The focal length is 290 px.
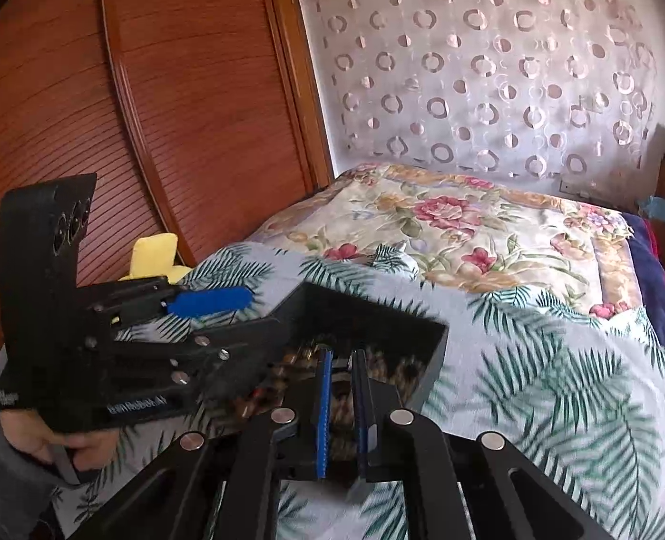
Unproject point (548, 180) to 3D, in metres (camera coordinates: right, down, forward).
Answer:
(1.395, -0.609, 1.468)

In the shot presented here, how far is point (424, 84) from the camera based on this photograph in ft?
5.19

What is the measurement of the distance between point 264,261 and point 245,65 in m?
0.95

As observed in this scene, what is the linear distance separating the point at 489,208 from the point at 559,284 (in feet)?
1.55

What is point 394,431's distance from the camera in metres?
0.07

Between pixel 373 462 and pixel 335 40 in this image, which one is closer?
pixel 373 462

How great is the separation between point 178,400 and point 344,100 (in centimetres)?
229.0

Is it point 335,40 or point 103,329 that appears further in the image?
point 335,40

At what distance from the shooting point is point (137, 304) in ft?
0.51

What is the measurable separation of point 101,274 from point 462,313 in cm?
93.4

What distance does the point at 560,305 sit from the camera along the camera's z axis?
0.52 meters

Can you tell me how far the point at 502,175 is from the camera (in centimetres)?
165.6

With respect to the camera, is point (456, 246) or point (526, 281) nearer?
point (526, 281)

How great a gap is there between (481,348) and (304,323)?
158 mm

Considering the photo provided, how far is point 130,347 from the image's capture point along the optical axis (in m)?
0.11

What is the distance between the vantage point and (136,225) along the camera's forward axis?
0.77m

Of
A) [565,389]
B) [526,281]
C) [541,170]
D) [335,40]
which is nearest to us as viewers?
[565,389]

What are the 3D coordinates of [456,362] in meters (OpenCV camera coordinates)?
(0.103, 0.076, 0.220)

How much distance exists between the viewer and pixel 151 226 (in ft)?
2.67

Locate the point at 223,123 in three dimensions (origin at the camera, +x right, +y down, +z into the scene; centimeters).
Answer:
(-39.4, -53.3, 91.2)

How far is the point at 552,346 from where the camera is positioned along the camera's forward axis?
0.660 feet

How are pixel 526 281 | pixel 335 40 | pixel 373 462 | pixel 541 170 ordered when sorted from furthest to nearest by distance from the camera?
pixel 335 40, pixel 541 170, pixel 526 281, pixel 373 462

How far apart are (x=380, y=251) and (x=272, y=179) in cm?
65.5
